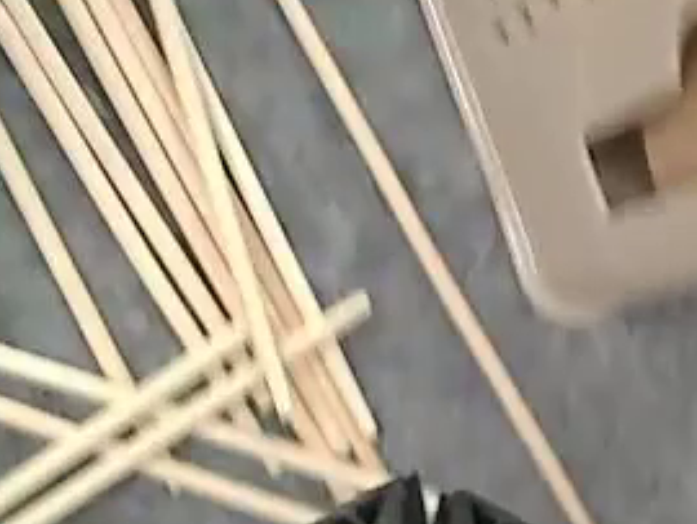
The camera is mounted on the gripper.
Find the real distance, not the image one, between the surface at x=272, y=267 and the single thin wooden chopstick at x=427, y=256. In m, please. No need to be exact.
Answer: 0.05 m.
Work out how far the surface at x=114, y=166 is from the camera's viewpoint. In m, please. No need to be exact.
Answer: 0.32 m.
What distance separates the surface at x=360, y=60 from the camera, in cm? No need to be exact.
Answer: 35 cm.
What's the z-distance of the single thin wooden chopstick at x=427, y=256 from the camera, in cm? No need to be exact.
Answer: 34 cm.
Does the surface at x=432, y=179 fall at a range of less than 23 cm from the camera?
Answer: No.
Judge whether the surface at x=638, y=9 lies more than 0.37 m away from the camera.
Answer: No.
